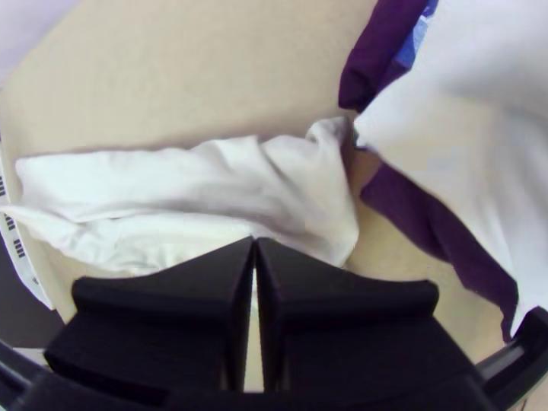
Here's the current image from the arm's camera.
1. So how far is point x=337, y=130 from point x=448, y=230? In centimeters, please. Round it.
9 centimeters
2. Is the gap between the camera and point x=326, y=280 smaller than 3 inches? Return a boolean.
True
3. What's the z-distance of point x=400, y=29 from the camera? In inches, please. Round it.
4 inches
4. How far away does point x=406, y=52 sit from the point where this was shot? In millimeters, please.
101 millimeters
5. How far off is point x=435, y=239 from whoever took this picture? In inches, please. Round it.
5 inches
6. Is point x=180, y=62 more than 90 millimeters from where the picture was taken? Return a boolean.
True
